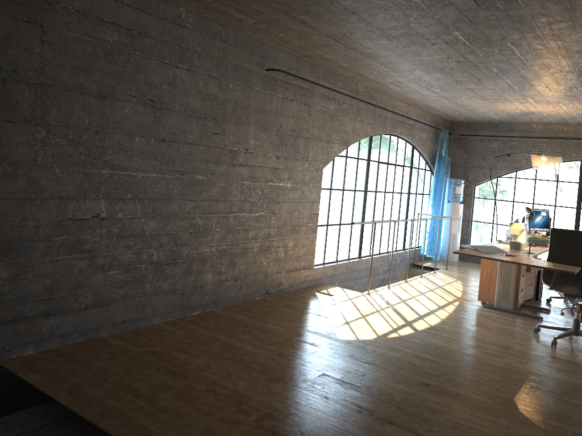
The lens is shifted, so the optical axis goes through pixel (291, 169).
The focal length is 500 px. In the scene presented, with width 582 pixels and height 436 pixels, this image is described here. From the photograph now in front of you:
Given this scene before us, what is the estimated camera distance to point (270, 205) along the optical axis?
201 inches

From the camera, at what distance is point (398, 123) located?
7501 mm

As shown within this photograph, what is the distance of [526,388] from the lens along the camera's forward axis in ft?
11.2

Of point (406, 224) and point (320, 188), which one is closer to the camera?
point (320, 188)

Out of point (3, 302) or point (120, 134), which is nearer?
point (3, 302)

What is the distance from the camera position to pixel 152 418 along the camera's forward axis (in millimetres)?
2537

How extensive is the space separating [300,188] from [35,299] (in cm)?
296

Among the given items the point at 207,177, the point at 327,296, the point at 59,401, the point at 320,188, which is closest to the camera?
the point at 59,401

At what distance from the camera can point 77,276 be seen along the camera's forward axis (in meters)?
3.42

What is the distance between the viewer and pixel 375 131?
6910 millimetres

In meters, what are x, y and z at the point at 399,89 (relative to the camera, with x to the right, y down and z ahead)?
(1.43, -1.04, 6.57)

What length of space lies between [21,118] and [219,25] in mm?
1884

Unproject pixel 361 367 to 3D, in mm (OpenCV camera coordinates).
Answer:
(493, 1379, 3495)

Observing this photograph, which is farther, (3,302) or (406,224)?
(406,224)

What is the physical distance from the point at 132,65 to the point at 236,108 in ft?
3.80

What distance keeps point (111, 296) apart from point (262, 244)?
1736 mm

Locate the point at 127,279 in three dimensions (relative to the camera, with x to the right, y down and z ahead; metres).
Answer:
(-1.22, 0.83, 3.75)

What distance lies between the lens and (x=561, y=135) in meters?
8.33

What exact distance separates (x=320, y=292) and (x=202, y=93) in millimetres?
2683

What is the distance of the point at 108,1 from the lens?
11.3ft

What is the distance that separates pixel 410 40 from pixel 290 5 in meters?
1.18

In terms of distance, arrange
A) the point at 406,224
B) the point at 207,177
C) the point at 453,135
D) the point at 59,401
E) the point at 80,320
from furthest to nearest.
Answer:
the point at 453,135 → the point at 406,224 → the point at 207,177 → the point at 80,320 → the point at 59,401

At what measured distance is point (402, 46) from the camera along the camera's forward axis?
4477 mm
